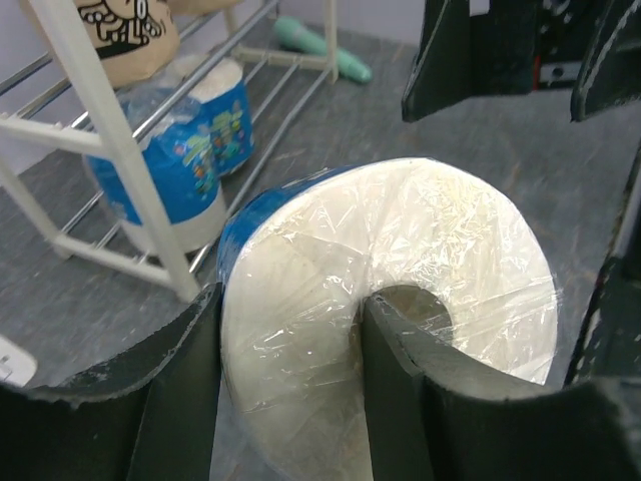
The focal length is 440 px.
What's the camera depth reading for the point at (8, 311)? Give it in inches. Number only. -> 17.4
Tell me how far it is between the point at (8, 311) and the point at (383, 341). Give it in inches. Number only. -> 19.2
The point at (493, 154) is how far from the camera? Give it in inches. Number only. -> 22.3
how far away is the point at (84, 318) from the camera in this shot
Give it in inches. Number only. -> 17.0
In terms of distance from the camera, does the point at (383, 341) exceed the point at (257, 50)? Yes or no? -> No
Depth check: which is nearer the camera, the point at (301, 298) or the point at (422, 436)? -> point at (422, 436)
